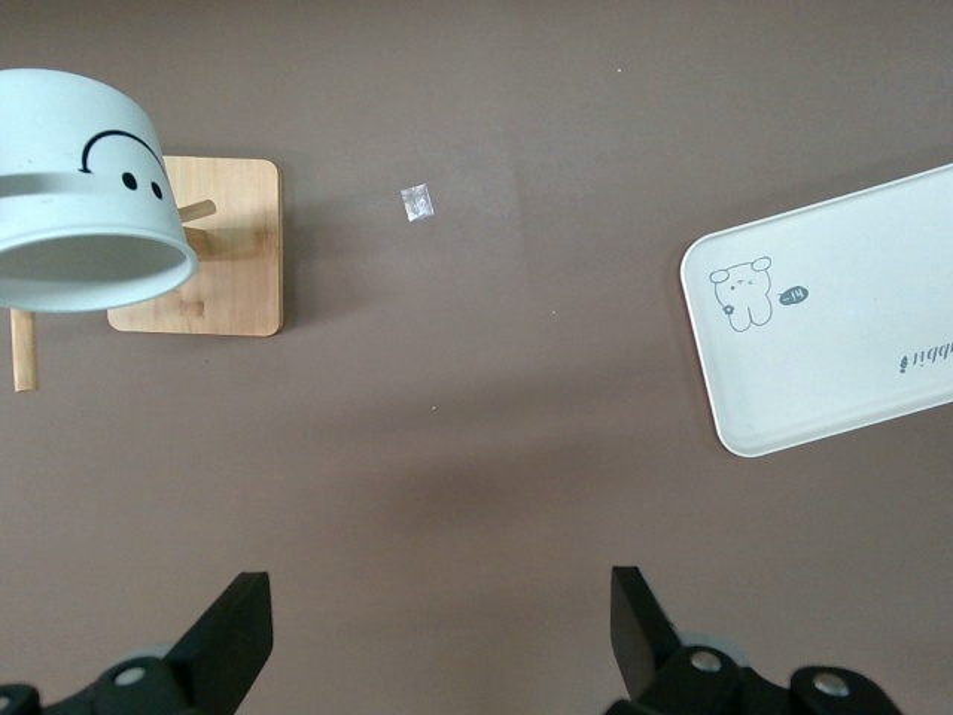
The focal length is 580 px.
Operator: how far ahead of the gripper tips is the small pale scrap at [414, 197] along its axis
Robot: 385 millimeters.
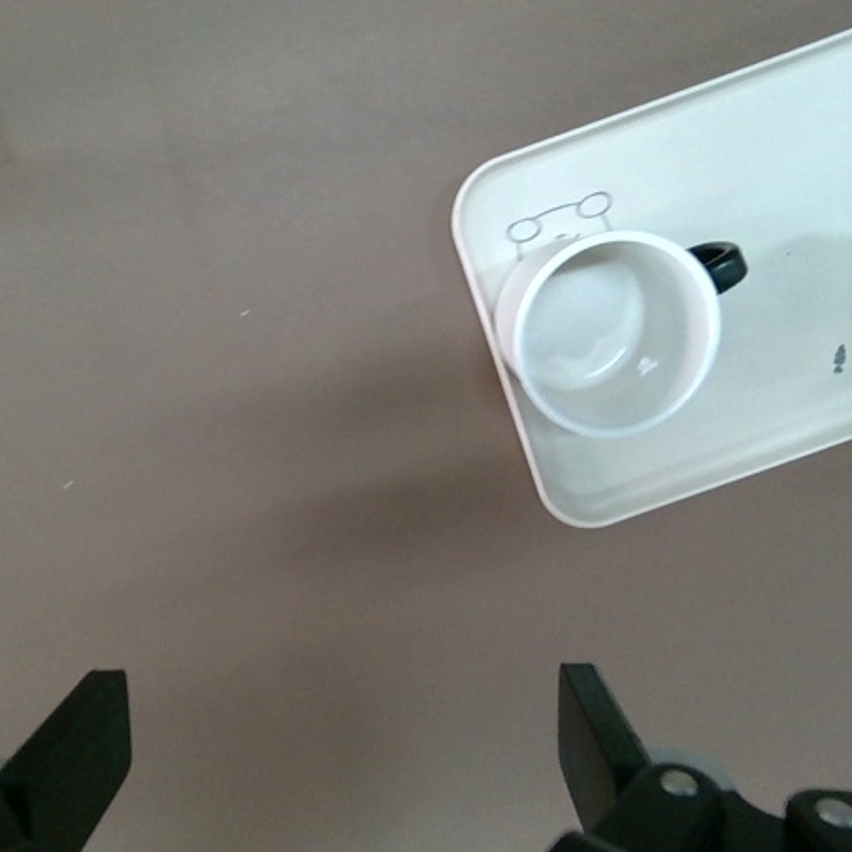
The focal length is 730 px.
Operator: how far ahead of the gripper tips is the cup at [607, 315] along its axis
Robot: 263 millimeters.
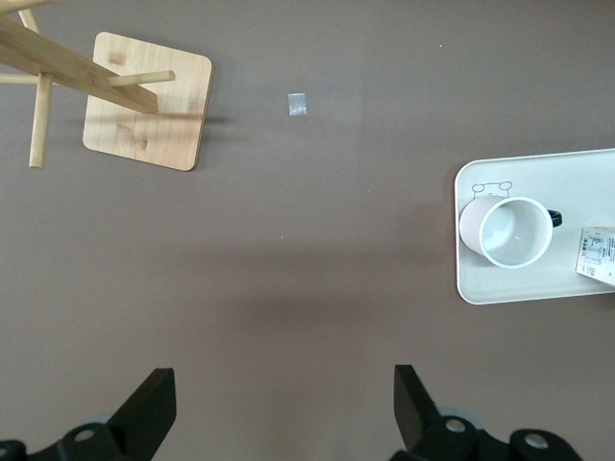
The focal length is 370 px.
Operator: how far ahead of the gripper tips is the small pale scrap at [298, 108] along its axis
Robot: 385 millimeters.
